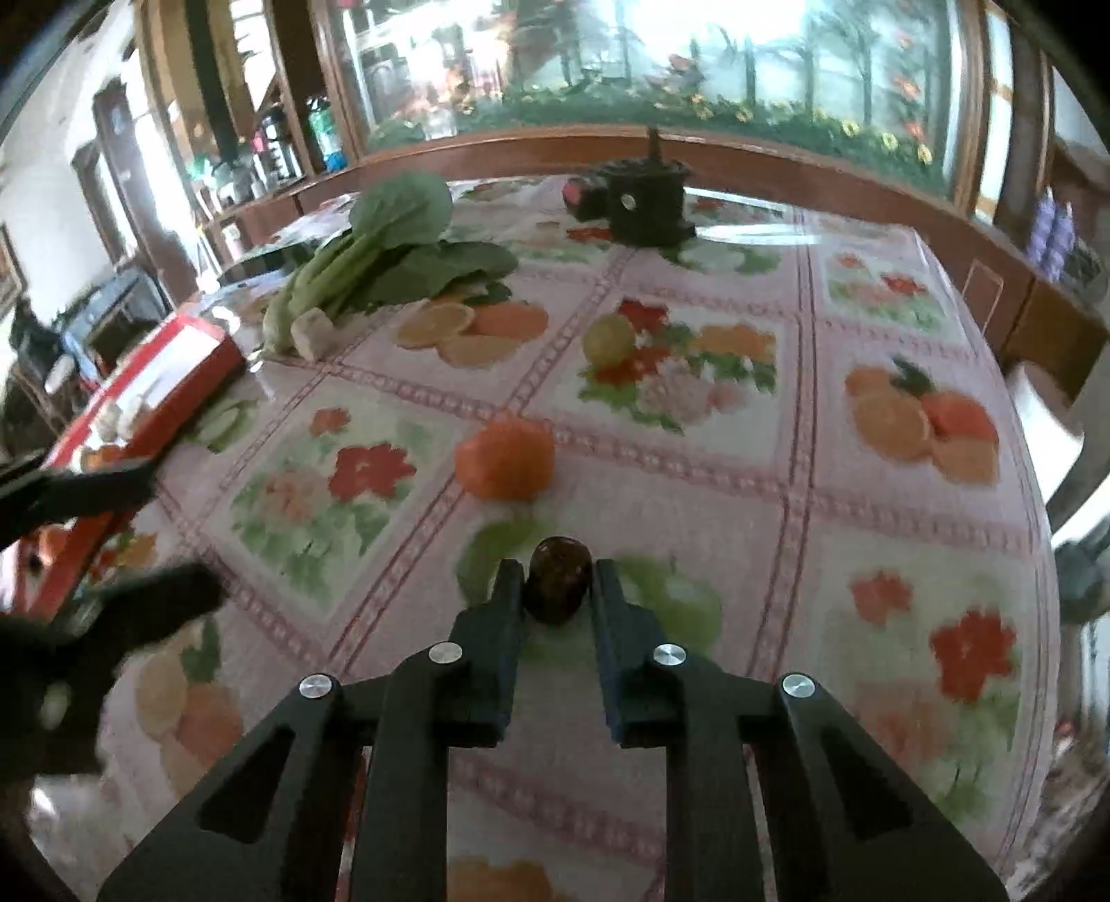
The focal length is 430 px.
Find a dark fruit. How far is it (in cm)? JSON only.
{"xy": [559, 580], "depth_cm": 11.3}
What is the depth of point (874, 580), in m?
0.11
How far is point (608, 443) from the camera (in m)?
0.17
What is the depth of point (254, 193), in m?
1.13
